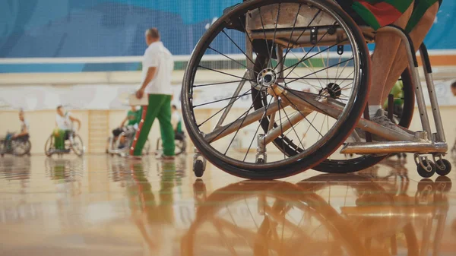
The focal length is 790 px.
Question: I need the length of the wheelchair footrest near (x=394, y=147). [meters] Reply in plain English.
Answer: From one end to the other, the wheelchair footrest near (x=394, y=147) is roughly 0.36 metres.

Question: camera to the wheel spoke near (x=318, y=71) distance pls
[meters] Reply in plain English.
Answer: The camera is separated from the wheel spoke near (x=318, y=71) by 2.67 metres.

